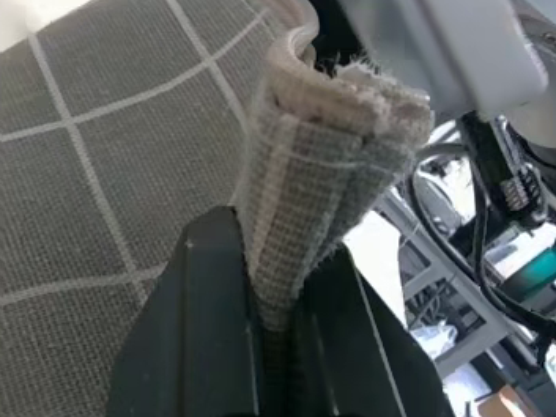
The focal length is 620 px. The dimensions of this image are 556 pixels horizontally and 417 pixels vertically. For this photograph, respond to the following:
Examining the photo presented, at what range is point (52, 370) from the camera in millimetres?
100

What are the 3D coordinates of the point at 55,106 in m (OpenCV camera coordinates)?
(-0.052, -0.024, 0.141)

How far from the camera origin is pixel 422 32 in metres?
0.13

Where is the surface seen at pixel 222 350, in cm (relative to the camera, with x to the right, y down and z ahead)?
(-0.5, 1.4, 6.1)

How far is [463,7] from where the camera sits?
0.12m

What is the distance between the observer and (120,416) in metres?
0.06

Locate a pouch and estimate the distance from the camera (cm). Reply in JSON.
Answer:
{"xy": [92, 233], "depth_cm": 11.7}

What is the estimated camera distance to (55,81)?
0.478ft

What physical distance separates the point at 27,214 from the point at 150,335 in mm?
70

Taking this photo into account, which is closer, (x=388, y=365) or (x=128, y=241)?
(x=388, y=365)

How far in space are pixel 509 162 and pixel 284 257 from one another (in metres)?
0.13

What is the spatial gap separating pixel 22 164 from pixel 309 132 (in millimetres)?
90

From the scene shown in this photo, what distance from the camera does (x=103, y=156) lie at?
0.13 m

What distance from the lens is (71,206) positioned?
121mm

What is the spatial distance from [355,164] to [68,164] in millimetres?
83

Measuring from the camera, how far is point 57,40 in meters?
0.16

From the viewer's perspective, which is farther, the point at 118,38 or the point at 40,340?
the point at 118,38
